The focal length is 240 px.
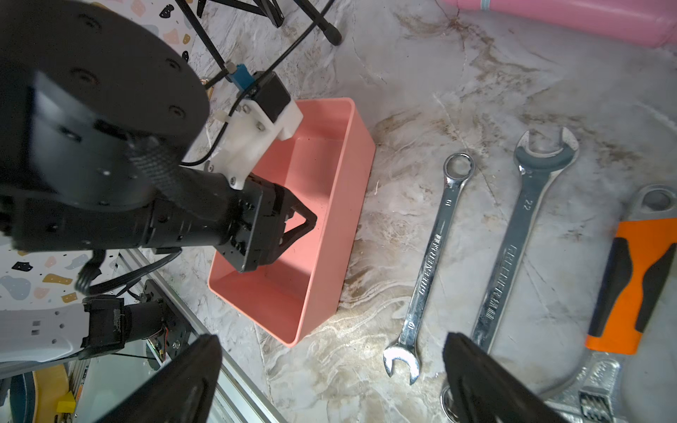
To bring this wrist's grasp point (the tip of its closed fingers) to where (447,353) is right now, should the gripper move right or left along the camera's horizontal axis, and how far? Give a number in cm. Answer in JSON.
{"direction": "right", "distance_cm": 4.7}

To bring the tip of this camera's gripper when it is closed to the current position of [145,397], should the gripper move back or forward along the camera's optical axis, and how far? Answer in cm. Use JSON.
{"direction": "back", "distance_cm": 3.2}

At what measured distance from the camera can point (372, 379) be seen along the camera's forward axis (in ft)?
0.86

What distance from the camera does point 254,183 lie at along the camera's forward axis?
0.607ft

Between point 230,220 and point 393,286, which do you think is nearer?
point 230,220

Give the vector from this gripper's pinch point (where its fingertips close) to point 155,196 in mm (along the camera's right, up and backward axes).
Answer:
(-106, 58, -45)

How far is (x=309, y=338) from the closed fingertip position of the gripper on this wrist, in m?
0.24

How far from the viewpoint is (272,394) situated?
328mm

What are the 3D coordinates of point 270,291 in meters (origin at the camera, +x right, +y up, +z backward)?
(-0.090, -0.109, -0.341)

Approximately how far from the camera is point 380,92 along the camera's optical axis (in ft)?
1.01

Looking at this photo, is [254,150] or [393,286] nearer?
[254,150]

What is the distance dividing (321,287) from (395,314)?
0.09m

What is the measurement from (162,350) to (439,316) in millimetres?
527

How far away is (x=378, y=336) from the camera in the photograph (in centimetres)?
26.5

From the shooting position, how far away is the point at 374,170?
297 millimetres

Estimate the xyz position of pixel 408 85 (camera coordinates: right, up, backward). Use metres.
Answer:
(0.092, 0.142, -0.289)

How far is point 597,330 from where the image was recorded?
17.4 cm

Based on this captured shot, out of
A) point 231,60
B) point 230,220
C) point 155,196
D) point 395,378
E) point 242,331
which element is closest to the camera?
point 155,196

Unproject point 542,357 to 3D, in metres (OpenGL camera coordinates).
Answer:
(0.172, -0.113, -0.195)

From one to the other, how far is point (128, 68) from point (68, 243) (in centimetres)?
9.4

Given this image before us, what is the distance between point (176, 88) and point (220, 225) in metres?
0.10

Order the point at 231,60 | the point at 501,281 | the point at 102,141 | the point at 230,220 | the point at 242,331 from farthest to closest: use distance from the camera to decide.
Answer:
the point at 231,60, the point at 242,331, the point at 501,281, the point at 230,220, the point at 102,141

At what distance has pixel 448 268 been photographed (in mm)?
239

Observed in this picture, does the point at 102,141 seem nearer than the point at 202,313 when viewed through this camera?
Yes

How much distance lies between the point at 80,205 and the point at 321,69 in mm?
341

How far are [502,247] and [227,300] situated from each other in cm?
29.7

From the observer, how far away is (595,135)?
0.20m
